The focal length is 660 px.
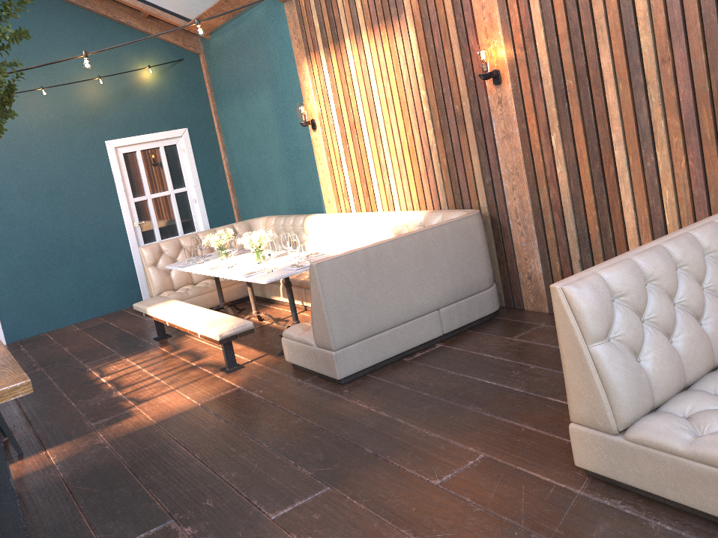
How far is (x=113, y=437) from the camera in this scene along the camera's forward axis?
4.44 metres

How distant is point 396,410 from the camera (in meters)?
3.97

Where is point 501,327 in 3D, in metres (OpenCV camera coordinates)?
(1.07, 0.44, 5.06)

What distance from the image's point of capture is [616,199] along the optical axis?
438 centimetres

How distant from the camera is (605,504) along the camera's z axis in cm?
271

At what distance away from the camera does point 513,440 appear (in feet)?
11.0

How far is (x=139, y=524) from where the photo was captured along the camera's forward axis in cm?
327

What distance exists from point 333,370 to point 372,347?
32cm

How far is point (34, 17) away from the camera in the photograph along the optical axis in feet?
26.2

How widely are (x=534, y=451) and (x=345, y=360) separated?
1612mm

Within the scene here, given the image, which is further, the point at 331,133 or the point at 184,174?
the point at 184,174

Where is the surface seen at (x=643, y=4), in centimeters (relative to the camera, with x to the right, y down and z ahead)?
(169, -157, 384)

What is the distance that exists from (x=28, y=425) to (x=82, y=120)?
4.68m

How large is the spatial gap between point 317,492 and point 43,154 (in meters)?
6.65

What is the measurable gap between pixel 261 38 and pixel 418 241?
165 inches

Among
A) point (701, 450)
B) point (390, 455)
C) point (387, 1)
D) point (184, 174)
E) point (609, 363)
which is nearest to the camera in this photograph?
point (701, 450)

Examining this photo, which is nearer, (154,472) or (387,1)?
(154,472)

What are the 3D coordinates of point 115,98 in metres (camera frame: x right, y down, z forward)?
(-3.22, -2.25, 8.57)

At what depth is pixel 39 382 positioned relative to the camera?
20.0 ft

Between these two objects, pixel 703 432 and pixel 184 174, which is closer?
pixel 703 432

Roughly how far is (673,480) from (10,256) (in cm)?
776

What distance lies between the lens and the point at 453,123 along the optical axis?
17.8 ft

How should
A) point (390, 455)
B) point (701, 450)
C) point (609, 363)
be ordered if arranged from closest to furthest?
point (701, 450) < point (609, 363) < point (390, 455)
